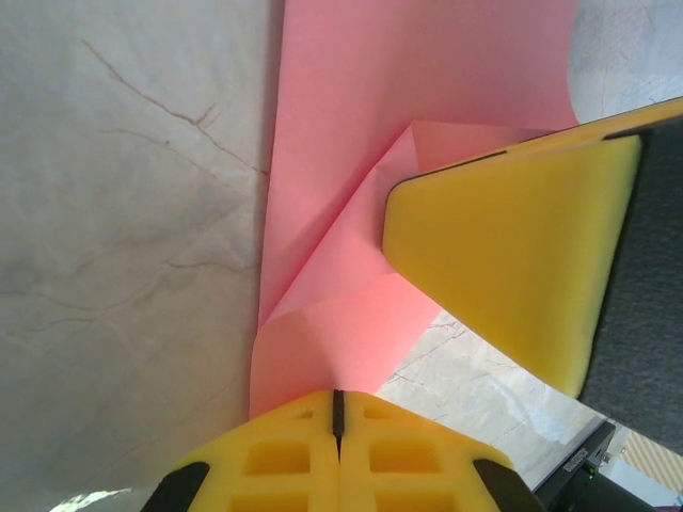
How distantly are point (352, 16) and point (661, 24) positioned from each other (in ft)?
0.54

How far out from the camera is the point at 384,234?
3.33 inches

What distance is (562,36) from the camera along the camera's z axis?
11.8 cm

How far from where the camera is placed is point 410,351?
12.3 centimetres

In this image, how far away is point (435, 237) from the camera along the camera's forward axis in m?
0.07

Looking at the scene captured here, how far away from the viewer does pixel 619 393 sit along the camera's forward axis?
0.176ft

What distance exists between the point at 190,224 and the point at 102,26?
1.11 inches

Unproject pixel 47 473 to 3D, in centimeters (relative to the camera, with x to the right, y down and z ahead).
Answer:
(-4.4, 3.3, 6.4)

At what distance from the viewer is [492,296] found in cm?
6.3

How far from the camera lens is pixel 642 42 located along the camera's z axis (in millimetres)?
158

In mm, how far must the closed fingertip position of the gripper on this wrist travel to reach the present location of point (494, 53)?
94

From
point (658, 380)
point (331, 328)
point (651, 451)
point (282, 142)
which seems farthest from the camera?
point (651, 451)

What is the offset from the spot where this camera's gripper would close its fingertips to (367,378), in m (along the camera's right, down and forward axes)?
(0.008, -0.004, 0.016)

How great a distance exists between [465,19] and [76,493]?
118mm

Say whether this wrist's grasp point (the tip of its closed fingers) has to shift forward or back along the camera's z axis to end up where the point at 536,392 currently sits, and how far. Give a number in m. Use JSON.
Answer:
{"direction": "forward", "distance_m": 0.131}

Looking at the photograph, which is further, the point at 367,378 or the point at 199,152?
the point at 367,378

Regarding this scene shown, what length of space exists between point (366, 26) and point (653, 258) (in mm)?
58

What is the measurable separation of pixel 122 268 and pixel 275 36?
0.04 meters

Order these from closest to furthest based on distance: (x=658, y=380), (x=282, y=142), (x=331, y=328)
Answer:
(x=658, y=380) → (x=282, y=142) → (x=331, y=328)

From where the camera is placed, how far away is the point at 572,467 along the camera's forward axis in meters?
0.35

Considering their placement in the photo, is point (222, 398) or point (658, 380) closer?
point (658, 380)

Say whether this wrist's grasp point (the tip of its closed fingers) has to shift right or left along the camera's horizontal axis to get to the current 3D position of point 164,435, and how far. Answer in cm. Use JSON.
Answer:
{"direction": "left", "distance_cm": 3.2}

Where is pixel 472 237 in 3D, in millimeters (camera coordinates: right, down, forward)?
(21, -3, 65)

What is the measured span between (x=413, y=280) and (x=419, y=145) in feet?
0.10

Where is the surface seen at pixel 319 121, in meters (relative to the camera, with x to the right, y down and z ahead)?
(-0.003, -0.024, 0.074)

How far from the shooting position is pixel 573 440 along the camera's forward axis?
0.35 metres
